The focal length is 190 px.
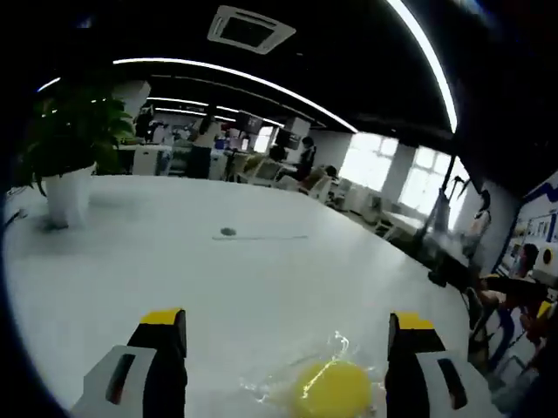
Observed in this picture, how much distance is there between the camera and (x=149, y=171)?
2.173 meters

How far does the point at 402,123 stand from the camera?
2932 millimetres

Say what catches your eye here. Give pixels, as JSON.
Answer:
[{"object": "yellow block", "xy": [332, 390]}]

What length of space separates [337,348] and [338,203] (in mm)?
4322

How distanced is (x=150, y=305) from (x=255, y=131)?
336.9cm

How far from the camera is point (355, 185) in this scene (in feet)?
14.431

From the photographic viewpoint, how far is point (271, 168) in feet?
8.049

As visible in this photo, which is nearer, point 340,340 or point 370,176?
point 340,340

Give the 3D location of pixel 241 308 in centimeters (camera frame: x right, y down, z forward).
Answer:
(-6.8, 12.0, 24.1)

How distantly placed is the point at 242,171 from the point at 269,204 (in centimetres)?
184.6

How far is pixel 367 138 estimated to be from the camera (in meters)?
4.405

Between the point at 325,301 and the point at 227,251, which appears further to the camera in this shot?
the point at 227,251

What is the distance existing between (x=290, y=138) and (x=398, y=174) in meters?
2.724

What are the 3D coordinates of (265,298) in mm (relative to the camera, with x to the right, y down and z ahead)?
(-36, 116, 276)

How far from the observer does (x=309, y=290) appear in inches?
12.83

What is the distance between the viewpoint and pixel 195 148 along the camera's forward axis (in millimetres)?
2138

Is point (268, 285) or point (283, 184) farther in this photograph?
point (283, 184)

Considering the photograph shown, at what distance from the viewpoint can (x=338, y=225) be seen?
79.0 cm
